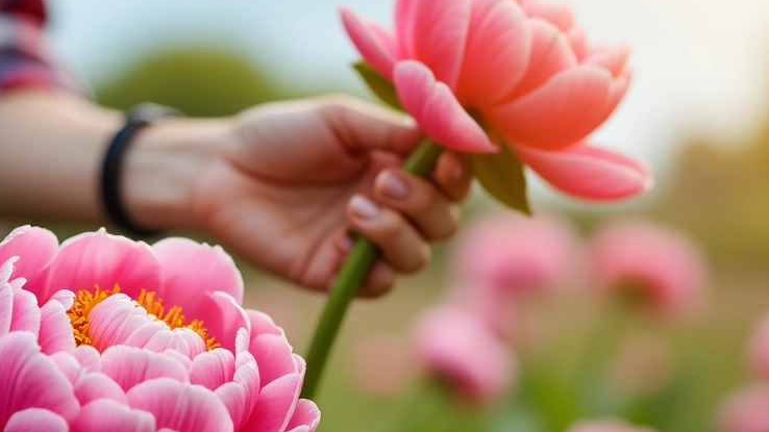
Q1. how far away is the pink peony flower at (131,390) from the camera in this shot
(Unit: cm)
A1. 50.0

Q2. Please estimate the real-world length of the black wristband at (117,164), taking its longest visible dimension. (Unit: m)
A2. 0.069

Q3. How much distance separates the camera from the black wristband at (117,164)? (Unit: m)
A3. 0.788

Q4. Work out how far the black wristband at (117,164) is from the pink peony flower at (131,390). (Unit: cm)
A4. 30.9

